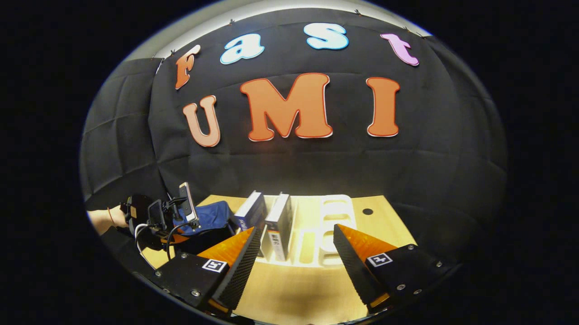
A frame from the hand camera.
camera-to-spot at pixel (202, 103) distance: 56.8 centimeters
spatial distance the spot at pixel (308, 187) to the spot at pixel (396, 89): 69.8 centimeters
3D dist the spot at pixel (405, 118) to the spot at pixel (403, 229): 55.9 centimeters
